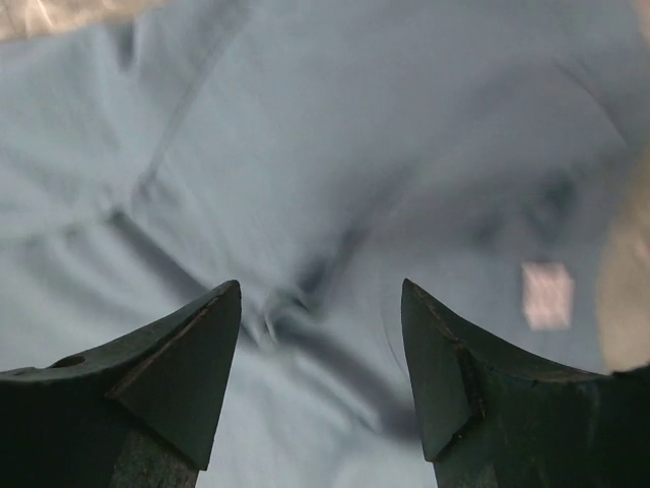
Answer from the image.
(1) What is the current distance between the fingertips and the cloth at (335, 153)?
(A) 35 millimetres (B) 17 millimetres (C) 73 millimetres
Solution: (C)
